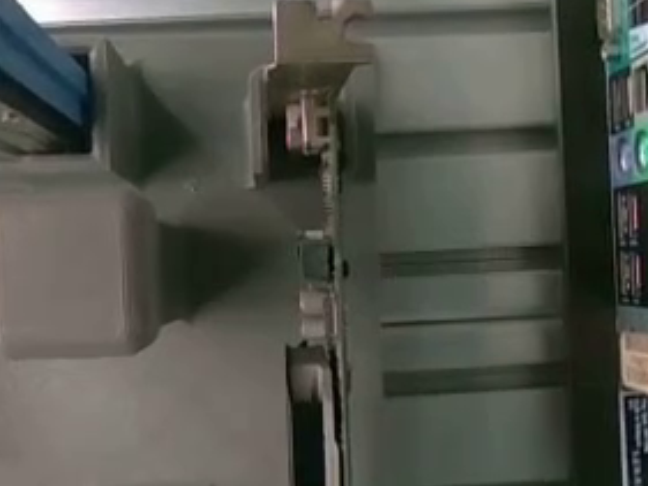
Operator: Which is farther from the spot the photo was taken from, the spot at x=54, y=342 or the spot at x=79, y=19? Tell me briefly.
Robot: The spot at x=79, y=19 is deeper.
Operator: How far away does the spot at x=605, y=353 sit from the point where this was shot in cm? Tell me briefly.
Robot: It's about 28.5 cm away.
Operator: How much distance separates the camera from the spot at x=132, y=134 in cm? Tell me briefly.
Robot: I'd estimate 28.4 cm.
